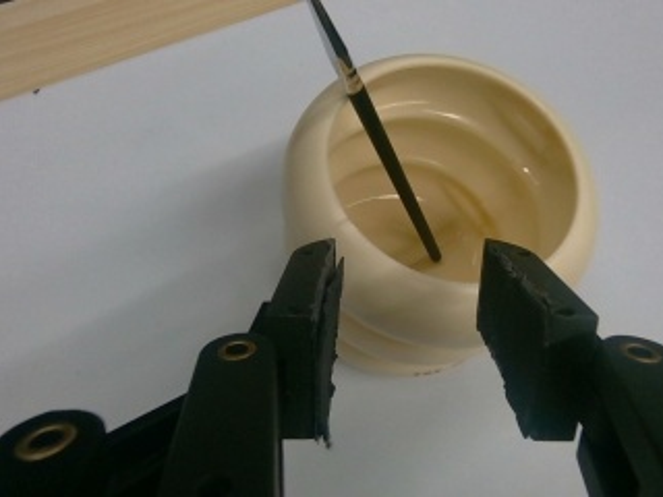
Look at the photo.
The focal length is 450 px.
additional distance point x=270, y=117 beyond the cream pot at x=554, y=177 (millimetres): 111
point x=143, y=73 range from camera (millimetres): 260
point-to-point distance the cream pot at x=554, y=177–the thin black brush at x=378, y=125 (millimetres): 62
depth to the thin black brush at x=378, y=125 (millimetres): 154
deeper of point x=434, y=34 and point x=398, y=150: point x=434, y=34
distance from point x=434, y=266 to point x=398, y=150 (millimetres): 59
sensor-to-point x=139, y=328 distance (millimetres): 208
